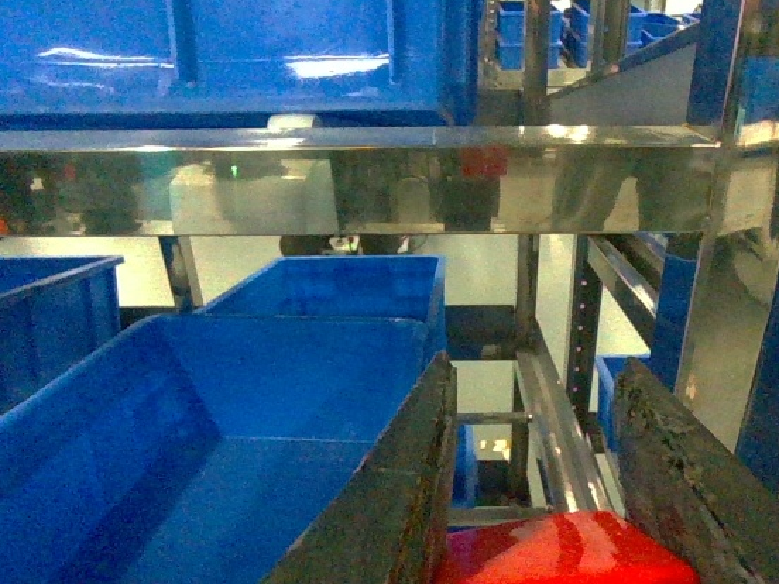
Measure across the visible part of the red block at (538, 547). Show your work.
True size ≈ 2.9 cm
Opposite edges: (446, 547), (663, 547)
Apparent size = 663 - 446 = 217 px
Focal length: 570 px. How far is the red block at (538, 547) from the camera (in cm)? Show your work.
Distance = focal length * true size / apparent size = 570 * 2.9 / 217 = 7.6 cm
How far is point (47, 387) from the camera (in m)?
0.493
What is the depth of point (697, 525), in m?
0.068
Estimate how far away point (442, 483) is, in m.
0.079
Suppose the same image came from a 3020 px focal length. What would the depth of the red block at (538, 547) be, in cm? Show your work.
Distance = focal length * true size / apparent size = 3020 * 2.9 / 217 = 40.4 cm
